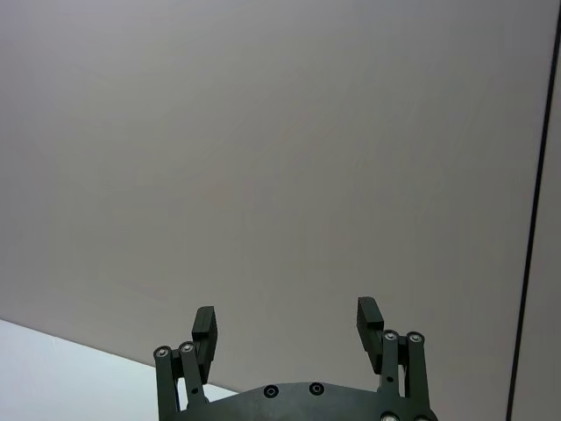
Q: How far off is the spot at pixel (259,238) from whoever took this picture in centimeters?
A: 43.4 centimeters
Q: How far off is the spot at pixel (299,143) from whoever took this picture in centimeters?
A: 39.6 centimeters
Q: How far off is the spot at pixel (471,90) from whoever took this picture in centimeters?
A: 31.9 centimeters
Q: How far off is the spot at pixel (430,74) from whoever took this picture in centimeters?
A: 33.1 centimeters
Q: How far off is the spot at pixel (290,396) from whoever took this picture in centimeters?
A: 10.0 centimeters
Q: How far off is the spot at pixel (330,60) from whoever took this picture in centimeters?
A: 36.8 centimeters
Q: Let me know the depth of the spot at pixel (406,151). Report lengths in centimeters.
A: 35.0 centimeters
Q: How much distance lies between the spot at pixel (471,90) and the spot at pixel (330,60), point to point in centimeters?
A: 14.1 centimeters
